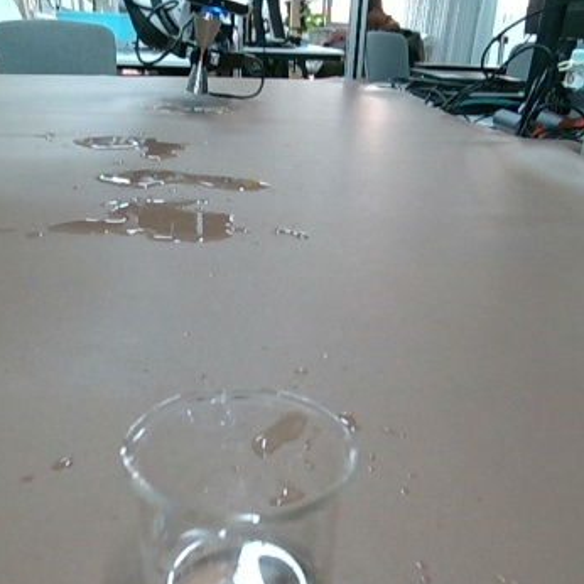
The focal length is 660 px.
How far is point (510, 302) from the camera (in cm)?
38.4
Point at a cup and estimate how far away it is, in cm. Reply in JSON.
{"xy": [237, 475], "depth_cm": 23.2}
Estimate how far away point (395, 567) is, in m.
0.196
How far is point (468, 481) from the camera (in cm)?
23.3
